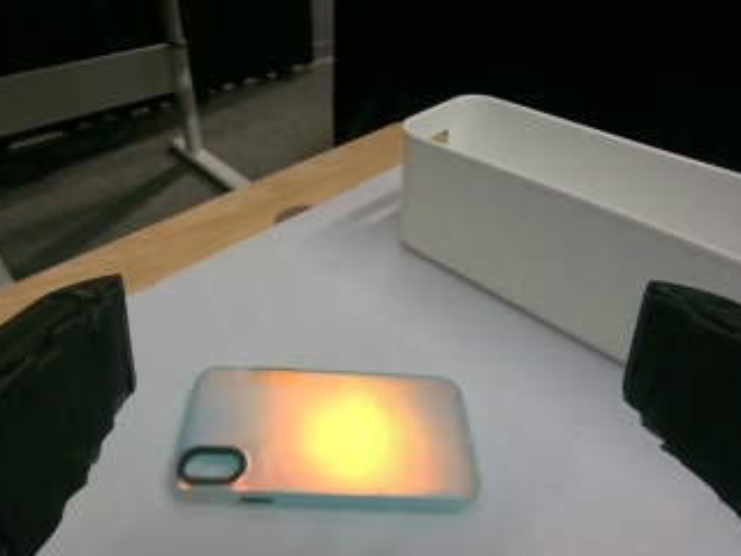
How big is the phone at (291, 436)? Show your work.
Physical size: about 14.6 cm
Opposite edges: (182, 431), (471, 445)
Size in the image = sqrt((471 - 182)^2 + (445 - 431)^2) = 289 px
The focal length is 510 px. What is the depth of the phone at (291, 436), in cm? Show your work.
Depth = focal length * physical size / size in the image = 510 * 14.6 / 289 = 25.8 cm
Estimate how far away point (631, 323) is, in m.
0.28
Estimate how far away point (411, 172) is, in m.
0.34
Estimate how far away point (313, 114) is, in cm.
218.5
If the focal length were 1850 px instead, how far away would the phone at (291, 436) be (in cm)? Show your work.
Depth = focal length * physical size / size in the image = 1850 * 14.6 / 289 = 93.5 cm
